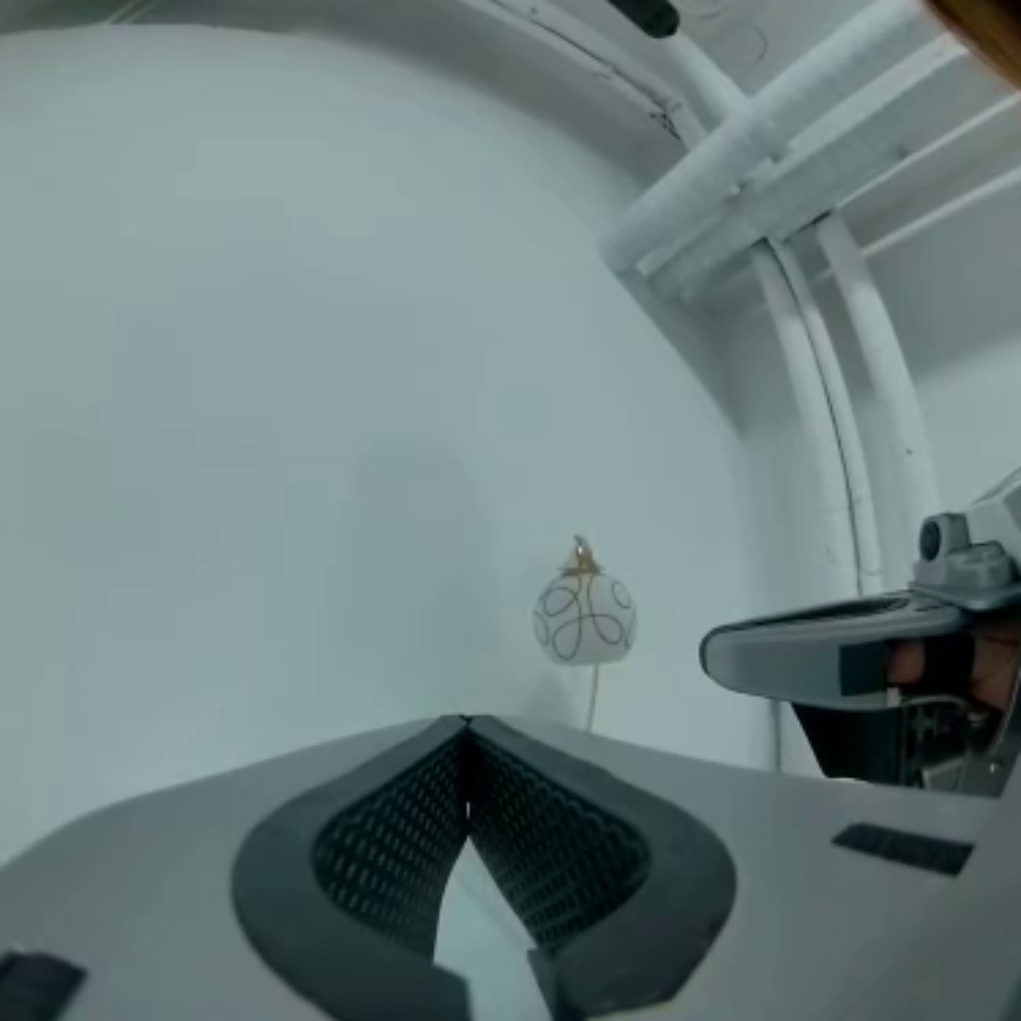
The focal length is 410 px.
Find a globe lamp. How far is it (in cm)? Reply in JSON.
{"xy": [582, 615], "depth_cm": 45.9}
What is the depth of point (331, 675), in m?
0.542
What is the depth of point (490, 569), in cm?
68.1
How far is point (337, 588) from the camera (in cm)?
57.0
